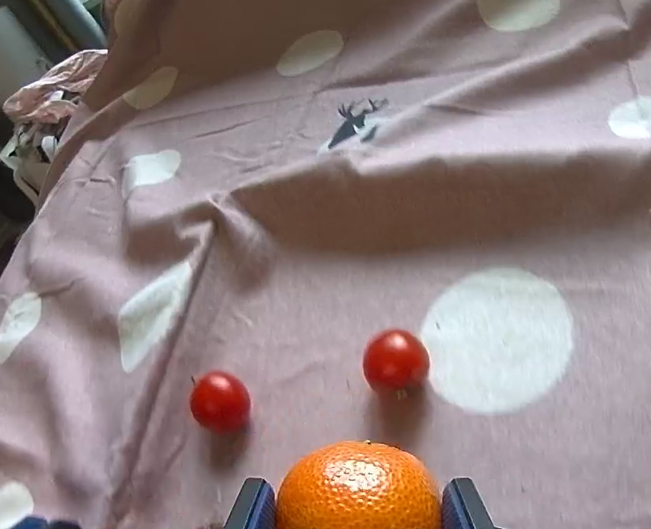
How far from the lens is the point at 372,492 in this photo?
0.340 ft

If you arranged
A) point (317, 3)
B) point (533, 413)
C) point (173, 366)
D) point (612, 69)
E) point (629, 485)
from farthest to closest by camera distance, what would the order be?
point (317, 3) > point (612, 69) > point (173, 366) > point (533, 413) > point (629, 485)

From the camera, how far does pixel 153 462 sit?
21.1cm

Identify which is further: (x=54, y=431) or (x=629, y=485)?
(x=54, y=431)

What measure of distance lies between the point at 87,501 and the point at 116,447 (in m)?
0.03

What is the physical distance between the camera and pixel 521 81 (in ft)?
0.94

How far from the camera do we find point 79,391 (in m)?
0.27

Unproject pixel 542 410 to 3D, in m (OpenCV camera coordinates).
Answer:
(0.085, 0.055, 0.172)

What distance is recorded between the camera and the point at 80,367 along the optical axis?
28.4cm

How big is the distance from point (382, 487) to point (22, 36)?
120.9 cm

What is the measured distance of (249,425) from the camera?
0.725 feet

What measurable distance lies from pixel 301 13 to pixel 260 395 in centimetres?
40.3

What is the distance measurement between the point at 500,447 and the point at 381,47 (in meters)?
0.34

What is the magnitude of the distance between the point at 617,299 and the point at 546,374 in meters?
0.05

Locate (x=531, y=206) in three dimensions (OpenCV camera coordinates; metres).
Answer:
(0.097, -0.031, 0.219)

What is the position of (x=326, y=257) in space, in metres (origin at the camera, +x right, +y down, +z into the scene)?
(0.001, -0.004, 0.269)

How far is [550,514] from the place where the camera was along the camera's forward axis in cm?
14.4

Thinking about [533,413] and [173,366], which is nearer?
[533,413]

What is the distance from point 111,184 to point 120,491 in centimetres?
32.2

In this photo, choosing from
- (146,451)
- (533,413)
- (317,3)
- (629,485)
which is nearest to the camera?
(629,485)

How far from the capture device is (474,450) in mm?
173

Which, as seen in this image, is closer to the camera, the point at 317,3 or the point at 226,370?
the point at 226,370

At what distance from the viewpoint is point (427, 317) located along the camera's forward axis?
22.2 cm
